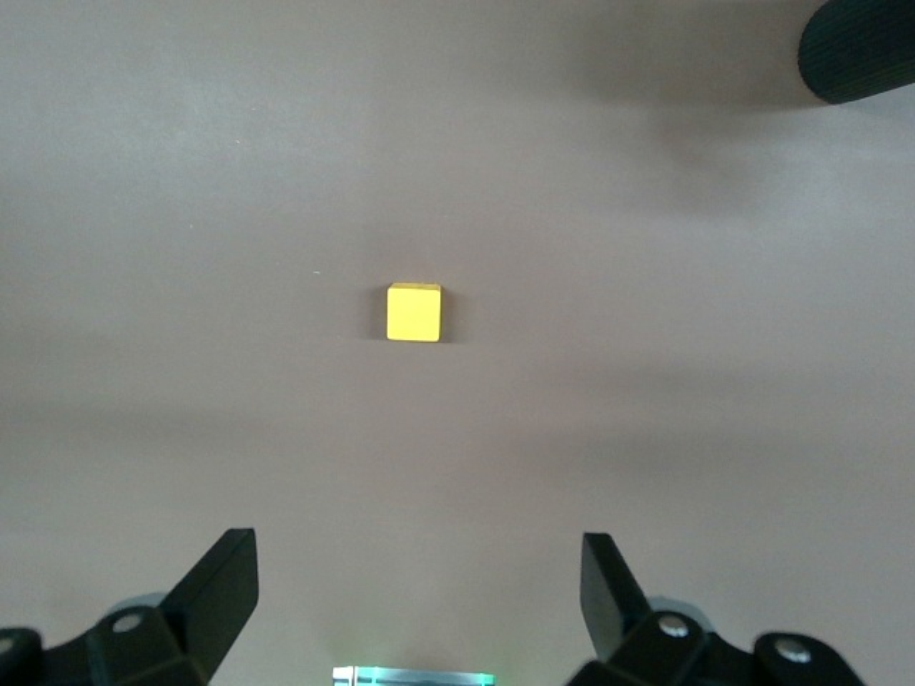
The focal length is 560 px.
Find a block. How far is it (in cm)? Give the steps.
Pixel: (415, 303)
Opposite edges: (414, 283), (414, 340)
Apparent size = 340 − 283 = 57 px
Real size ≈ 5.4 cm
Distance = focal length × real size / apparent size = 560 × 5.4 / 57 = 53.1 cm
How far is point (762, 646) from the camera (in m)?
0.098
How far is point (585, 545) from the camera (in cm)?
14.0
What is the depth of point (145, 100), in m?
0.524
